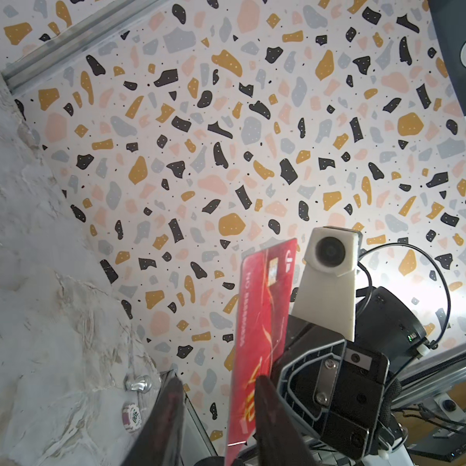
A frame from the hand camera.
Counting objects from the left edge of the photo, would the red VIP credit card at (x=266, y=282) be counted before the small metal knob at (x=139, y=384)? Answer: no
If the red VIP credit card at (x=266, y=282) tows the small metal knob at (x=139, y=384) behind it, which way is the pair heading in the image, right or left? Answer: right
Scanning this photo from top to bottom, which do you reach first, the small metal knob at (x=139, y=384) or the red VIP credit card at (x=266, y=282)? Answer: the red VIP credit card
